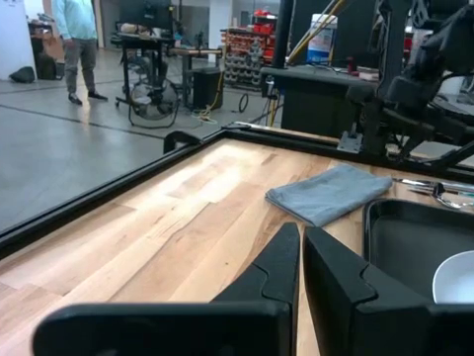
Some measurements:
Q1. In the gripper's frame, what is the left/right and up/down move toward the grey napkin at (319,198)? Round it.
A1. 7 centimeters right and 16 centimeters down

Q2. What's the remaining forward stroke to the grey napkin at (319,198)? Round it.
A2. About 41 centimeters

